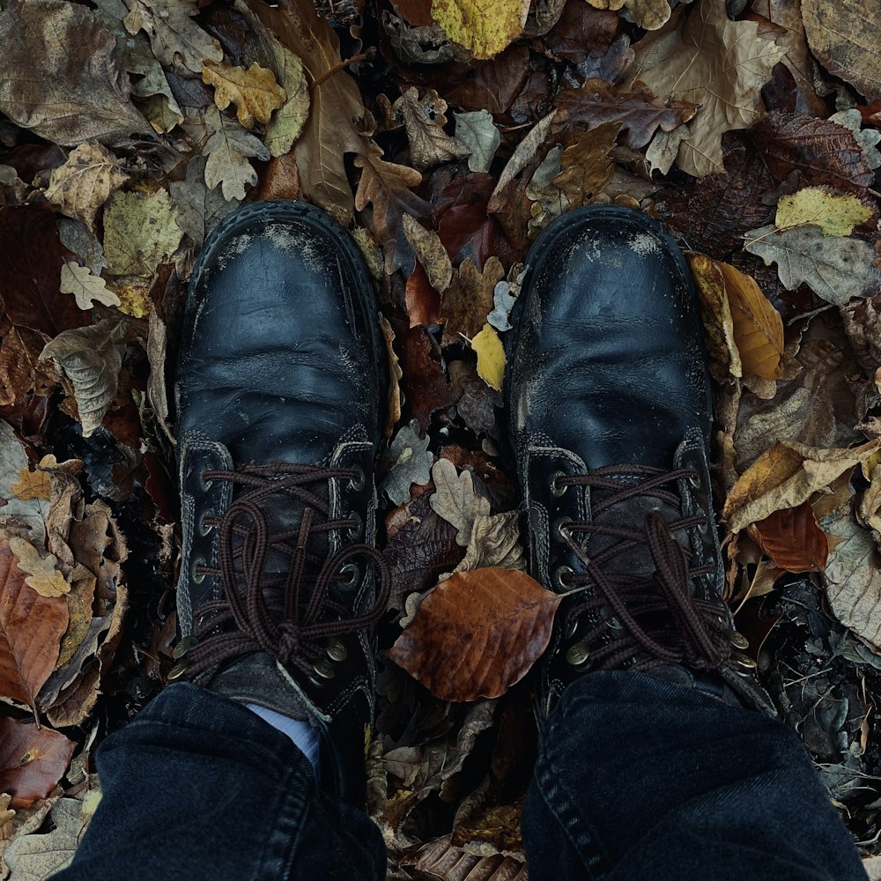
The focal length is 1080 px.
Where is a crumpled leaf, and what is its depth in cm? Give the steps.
Location: (477, 633)
Endpoints: (404, 669), (559, 595)
Size in the image = √((559 - 404)² + (669 - 595)²) = 172 px
Real size ≈ 9.3 cm
Distance = focal length · real size / size in the image = 1080 · 9.3 / 172 = 58.4 cm
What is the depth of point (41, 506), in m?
0.621
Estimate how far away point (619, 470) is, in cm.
60.7
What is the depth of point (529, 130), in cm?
60.8
